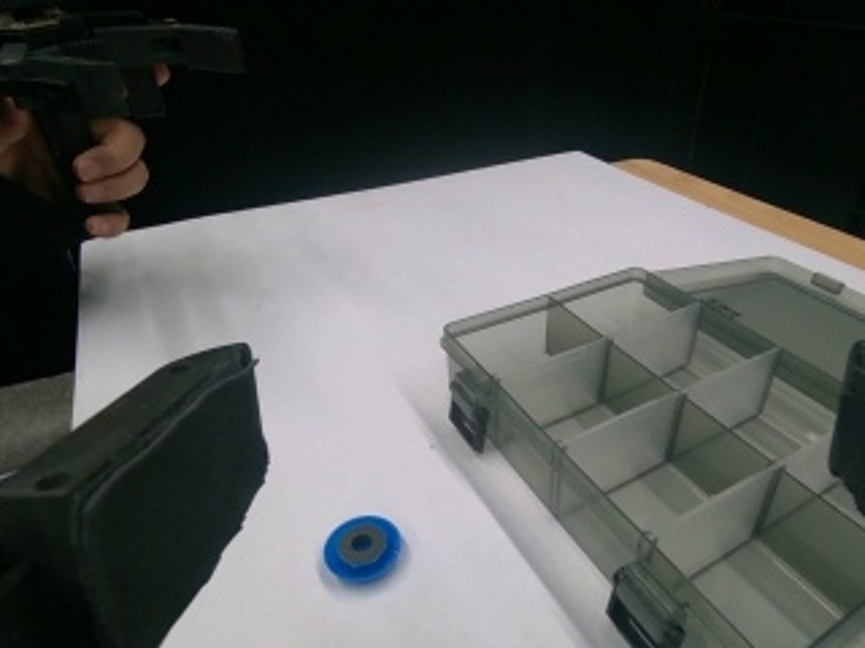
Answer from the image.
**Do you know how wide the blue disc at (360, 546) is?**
The blue disc at (360, 546): about 0.028 meters.

